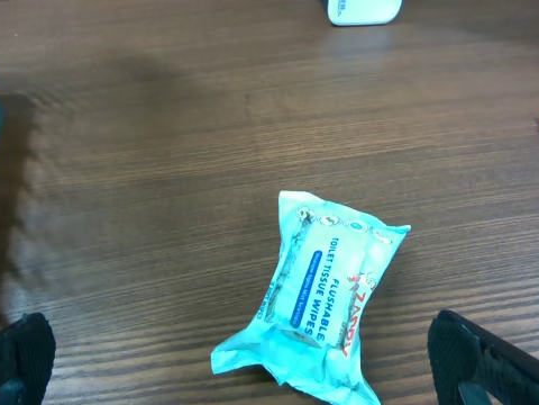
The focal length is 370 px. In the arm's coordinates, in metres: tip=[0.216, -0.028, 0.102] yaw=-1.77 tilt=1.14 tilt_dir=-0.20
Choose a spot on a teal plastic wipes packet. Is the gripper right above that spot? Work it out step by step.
Teal plastic wipes packet: pixel (299, 339)
Going straight down, the gripper lands: below the picture
Offset right in the picture ≈ 0.027 m
Offset up in the picture ≈ 0.025 m
Picture right, in the arm's axes = (cos(yaw), sin(yaw)) = (cos(-1.77), sin(-1.77)) = (-0.198, -0.980)
Picture up, in the arm's axes = (-sin(yaw), cos(yaw)) = (0.980, -0.198)
Move = offset right * picture right + offset up * picture up = 0.027 * (-0.198, -0.980) + 0.025 * (0.980, -0.198) = (0.019, -0.031) m
New position = tip + move = (0.216, -0.028) + (0.019, -0.031) = (0.235, -0.059) m
Length of the move = sqrt(0.019^2 + (-0.031)^2) = 0.036 m
Lined up (within 0.02 m)? 0.036 >= 0.02, so no
